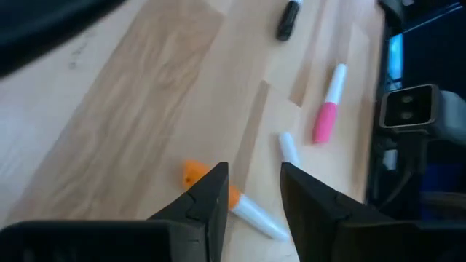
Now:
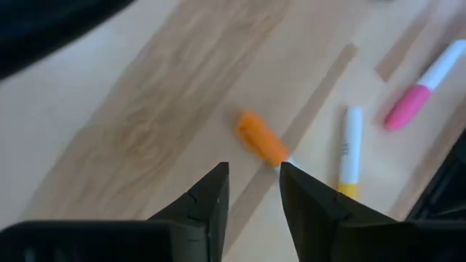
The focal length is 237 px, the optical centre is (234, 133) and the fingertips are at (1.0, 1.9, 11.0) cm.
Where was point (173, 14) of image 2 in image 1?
[94, 89]
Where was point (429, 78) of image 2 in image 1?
[332, 96]
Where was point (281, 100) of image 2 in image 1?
[219, 143]
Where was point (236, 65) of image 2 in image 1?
[167, 120]
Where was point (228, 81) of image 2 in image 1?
[164, 137]
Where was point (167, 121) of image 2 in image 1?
[106, 196]
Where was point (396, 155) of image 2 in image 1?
[332, 165]
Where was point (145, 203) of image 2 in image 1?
out of view
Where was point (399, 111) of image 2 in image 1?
[321, 126]
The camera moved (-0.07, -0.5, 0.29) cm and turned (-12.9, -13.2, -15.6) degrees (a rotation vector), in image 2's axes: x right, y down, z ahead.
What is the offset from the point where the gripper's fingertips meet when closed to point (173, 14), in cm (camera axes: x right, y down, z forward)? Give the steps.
Same point in image 1: (94, 89)
Lens distortion: small
Without the rotation = (94, 89) rotated by (12.9, 13.2, 15.6) degrees = (174, 9)
Parallax in y = 9 - 14 = -5 px, too small to triangulate
Estimated depth ~ 11.3 cm
Right of the camera = (x - centre x) * depth / focal length = (173 - 234) * 11.3 / 237 = -2.9 cm
Down from the camera = (y - centre y) * depth / focal length = (14 - 133) * 11.3 / 237 = -5.7 cm
Offset = (right, down, depth) - fingertips = (-2.9, -5.7, 11.3) - (1.0, 1.9, 11.0) = (-3.9, -7.6, 0.3) cm
Would the fingertips close on that exact spot? no
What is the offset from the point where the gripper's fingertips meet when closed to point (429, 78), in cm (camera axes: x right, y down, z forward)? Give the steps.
Same point in image 1: (332, 96)
Lens distortion: small
Without the rotation = (332, 96) rotated by (12.9, 13.2, 15.6) degrees = (428, 72)
Parallax in y = 72 - 78 = -6 px, too small to triangulate
Estimated depth ~ 16.4 cm
Right of the camera ~ 13.7 cm
Down from the camera ~ -3.8 cm
Offset = (right, down, depth) - fingertips = (13.7, -3.8, 16.4) - (1.0, 1.9, 11.0) = (12.7, -5.7, 5.4) cm
Would the fingertips close on that exact spot? no
